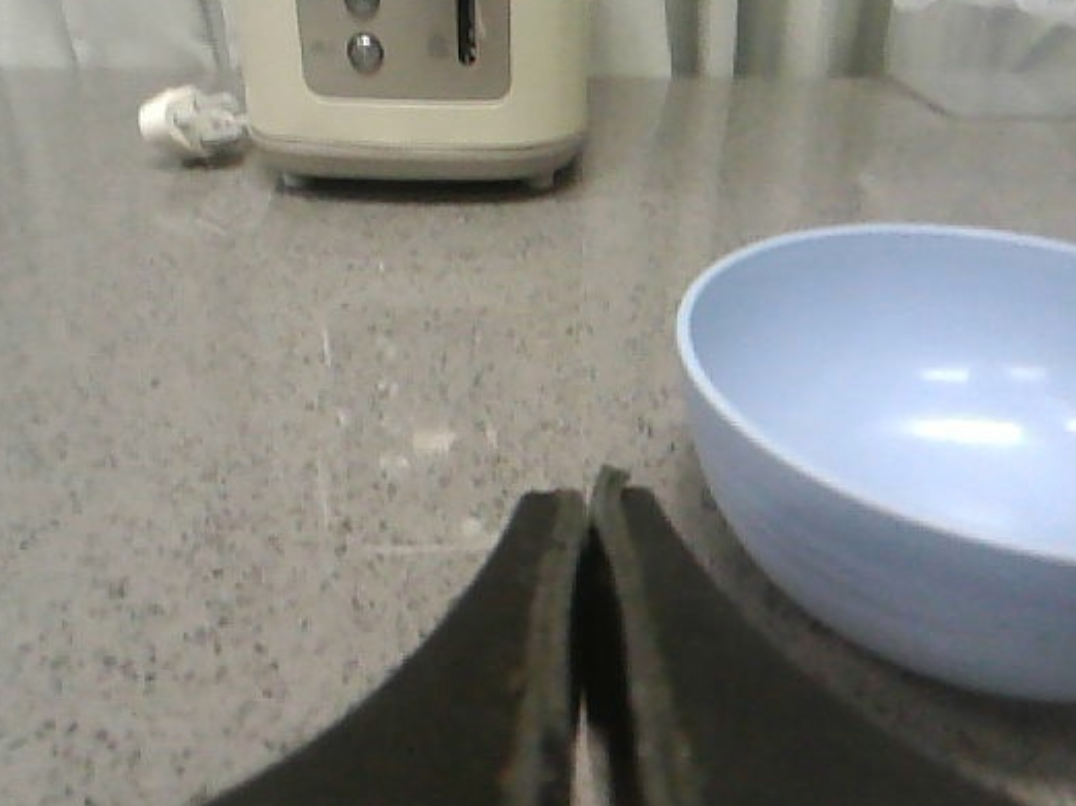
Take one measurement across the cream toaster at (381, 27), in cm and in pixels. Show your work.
Real size: about 14.2 cm
Edge pixels: (238, 27), (587, 27)
Size in the image = 587 - 238 = 349 px
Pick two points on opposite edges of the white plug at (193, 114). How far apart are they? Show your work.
Real size: about 3.3 cm
Edge pixels: (193, 87), (193, 158)
Size in the image = 158 - 87 = 71 px
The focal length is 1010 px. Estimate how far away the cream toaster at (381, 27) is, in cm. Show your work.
Distance = focal length * real size / size in the image = 1010 * 14.2 / 349 = 41.1 cm
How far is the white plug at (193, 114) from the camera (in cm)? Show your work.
Distance = focal length * real size / size in the image = 1010 * 3.3 / 71 = 46.9 cm
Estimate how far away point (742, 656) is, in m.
0.080
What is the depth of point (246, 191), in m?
0.450
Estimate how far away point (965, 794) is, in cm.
6.2
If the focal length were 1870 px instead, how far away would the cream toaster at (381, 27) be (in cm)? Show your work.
Distance = focal length * real size / size in the image = 1870 * 14.2 / 349 = 76.1 cm
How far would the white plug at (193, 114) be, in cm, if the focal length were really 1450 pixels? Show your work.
Distance = focal length * real size / size in the image = 1450 * 3.3 / 71 = 67.4 cm
